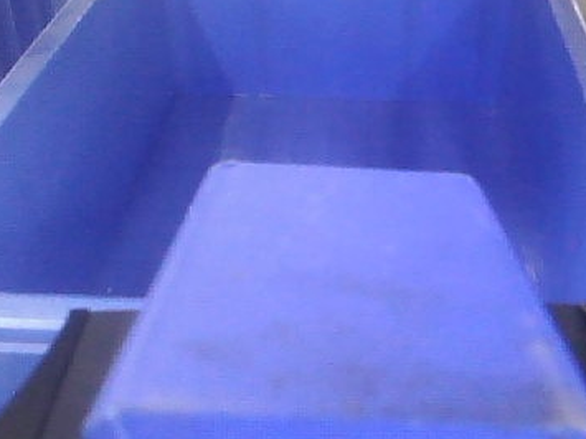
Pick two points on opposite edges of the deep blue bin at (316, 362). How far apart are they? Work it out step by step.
True size ≈ 4.1 cm
Edges: (118, 362), (573, 362)
Size in pixels = 573 - 118 = 455 px
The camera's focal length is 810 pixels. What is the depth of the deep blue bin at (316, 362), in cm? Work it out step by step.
Distance = focal length · true size / size in pixels = 810 · 4.1 / 455 = 7.3 cm
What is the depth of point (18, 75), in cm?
49.0
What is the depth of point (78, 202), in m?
0.55
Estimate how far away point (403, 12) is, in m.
0.74
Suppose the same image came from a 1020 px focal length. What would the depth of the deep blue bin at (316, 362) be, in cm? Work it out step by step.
Distance = focal length · true size / size in pixels = 1020 · 4.1 / 455 = 9.2 cm
